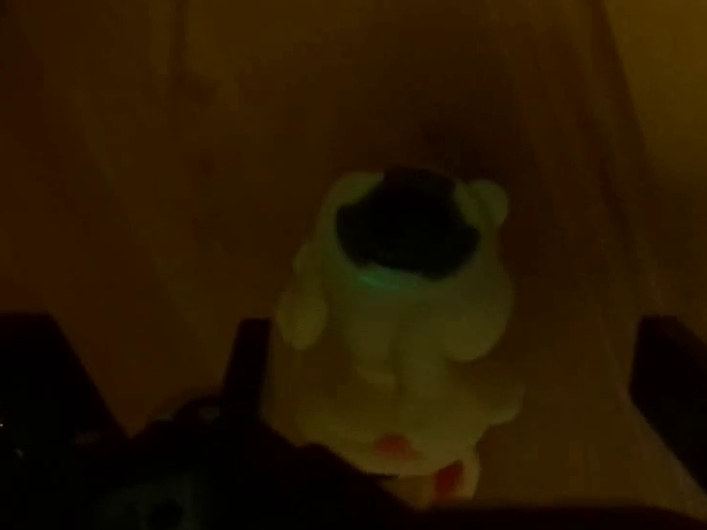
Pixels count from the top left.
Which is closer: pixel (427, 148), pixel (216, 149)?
pixel (427, 148)

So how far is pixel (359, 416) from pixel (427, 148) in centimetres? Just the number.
6.8

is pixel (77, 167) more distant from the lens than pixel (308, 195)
yes

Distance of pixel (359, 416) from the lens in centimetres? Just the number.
16.1

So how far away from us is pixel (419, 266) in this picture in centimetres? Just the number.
14.4

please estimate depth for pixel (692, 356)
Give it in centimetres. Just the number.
14.1

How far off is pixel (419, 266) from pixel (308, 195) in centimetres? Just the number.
7.7

